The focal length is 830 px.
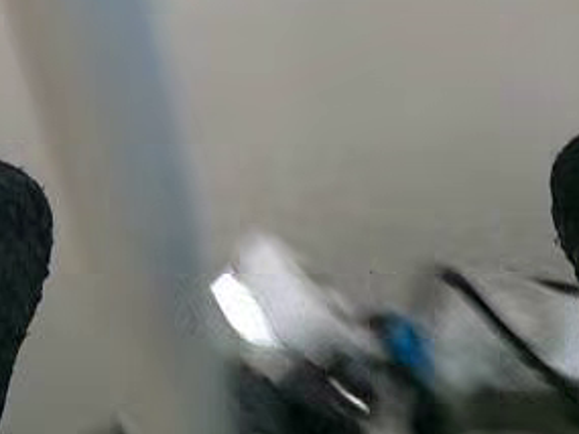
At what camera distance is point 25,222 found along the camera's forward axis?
0.093 meters

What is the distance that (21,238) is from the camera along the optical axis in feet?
0.300

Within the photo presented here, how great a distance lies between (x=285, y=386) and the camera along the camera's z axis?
31.9 cm

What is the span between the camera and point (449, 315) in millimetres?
327

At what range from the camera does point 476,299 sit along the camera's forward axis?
12.86 inches

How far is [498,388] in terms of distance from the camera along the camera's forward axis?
318mm

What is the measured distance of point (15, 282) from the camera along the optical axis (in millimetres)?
90

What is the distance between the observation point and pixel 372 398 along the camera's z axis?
0.326 metres

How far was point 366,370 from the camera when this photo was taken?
325 mm
